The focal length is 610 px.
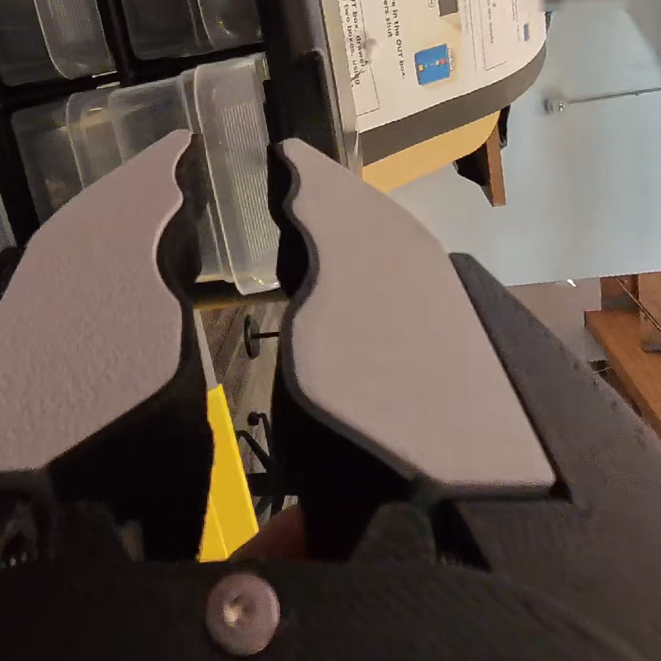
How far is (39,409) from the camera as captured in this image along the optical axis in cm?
6.9

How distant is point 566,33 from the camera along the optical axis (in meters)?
4.140

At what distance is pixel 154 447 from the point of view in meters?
0.071

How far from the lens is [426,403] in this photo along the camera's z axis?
77 mm

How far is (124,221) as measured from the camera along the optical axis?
93mm

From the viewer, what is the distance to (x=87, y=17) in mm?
151

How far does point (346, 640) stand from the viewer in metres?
0.055

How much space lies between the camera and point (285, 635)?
2.18 inches
